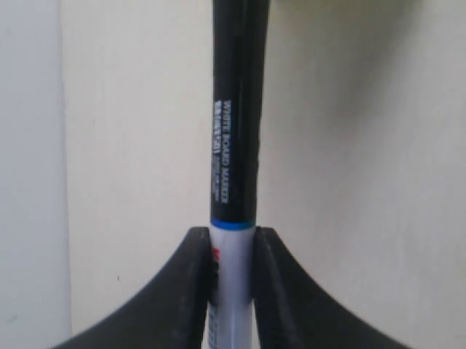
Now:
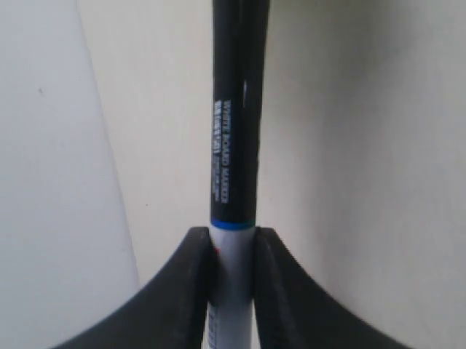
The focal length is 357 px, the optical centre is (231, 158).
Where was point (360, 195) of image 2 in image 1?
[315, 154]
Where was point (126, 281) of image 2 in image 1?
[54, 193]
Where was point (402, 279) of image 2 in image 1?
[330, 226]
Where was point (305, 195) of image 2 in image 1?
[266, 145]
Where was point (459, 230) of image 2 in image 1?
[387, 195]
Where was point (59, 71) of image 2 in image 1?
out of view
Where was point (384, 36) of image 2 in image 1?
[375, 23]
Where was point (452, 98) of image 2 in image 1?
[413, 91]
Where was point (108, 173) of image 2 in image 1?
[53, 81]
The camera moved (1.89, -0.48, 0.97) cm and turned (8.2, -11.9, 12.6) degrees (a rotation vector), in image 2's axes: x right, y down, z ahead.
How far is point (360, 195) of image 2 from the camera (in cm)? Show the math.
Same point in image 1: (315, 154)
Lens distortion: small
Without the rotation = (315, 154) rotated by (-8.2, 11.9, -12.6) degrees = (401, 178)
Shift in x = 401 − 360 = 41 px
Pixels from centre = 401 − 231 = 170 px
Depth = (focal length × move right − pixels from centre × move ahead) / shift = (357 × 1.89 − 170 × 0.97) / 41 = (674.73 − 164.9) / 41 = 509.83 / 41 = 12.4 cm
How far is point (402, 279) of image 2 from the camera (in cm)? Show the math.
Same point in image 1: (330, 226)
Lens distortion: small
Without the rotation = (330, 226) rotated by (-8.2, 11.9, -12.6) degrees = (442, 254)
Shift in x = 442 − 402 = 40 px
Pixels from centre = 442 − 231 = 211 px
Depth = (focal length × move right − pixels from centre × move ahead) / shift = (357 × 1.89 − 211 × 0.97) / 40 = (674.73 − 204.67) / 40 = 470.06 / 40 = 11.8 cm
